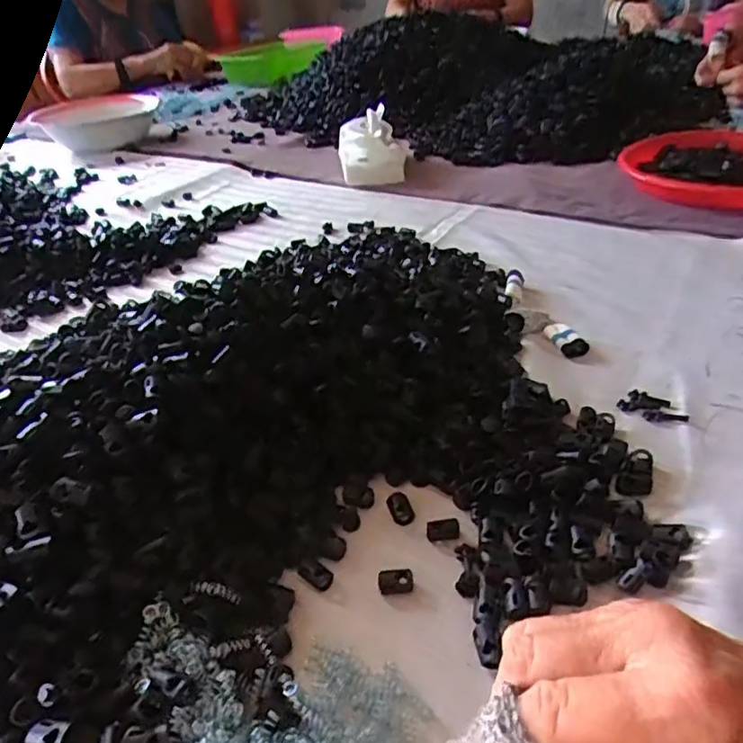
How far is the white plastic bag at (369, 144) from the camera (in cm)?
88.0
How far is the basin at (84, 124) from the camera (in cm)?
118.7
